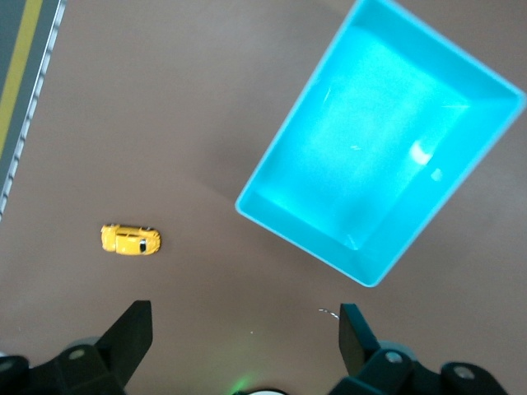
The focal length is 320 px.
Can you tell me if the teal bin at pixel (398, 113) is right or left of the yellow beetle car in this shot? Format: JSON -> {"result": "right"}
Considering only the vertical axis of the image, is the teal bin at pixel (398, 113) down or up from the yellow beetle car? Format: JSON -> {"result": "up"}
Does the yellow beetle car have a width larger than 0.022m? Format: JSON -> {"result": true}
